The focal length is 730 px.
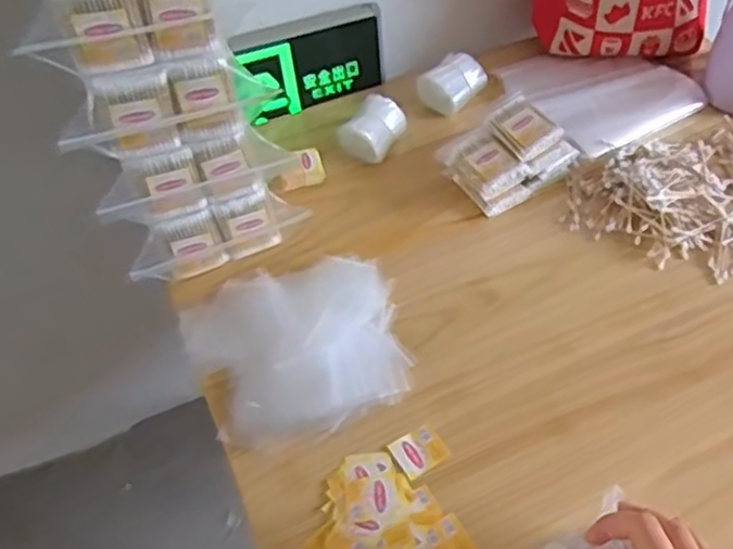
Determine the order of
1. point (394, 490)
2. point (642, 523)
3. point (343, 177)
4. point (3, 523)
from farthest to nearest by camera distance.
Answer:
1. point (3, 523)
2. point (343, 177)
3. point (394, 490)
4. point (642, 523)

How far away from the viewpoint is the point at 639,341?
666mm

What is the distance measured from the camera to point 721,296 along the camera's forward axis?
0.686 meters

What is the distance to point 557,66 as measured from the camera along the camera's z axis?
0.932 m

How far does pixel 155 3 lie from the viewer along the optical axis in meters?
0.610

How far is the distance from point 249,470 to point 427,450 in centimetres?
15.1

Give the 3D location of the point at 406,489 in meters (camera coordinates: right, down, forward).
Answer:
(0.034, 0.179, 0.602)

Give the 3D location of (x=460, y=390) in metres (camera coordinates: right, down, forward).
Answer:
(0.087, 0.106, 0.662)

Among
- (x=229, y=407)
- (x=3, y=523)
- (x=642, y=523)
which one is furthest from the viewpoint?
(x=3, y=523)

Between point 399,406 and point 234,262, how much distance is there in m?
0.253

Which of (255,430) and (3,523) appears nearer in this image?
(255,430)

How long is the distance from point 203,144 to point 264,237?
5.16 inches

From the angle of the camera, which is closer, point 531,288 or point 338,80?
point 531,288

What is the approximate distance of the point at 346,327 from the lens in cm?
68.1

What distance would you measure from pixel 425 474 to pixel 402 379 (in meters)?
0.091

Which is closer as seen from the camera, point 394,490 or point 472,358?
point 394,490

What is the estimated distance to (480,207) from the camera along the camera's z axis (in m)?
0.793

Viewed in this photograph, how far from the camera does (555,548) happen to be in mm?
485

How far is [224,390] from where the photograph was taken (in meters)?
0.674

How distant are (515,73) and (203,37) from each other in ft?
1.466

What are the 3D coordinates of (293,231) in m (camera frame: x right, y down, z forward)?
(-0.077, -0.046, 0.807)

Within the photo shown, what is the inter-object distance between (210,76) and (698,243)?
1.638 feet

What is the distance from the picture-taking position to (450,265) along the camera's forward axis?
756mm
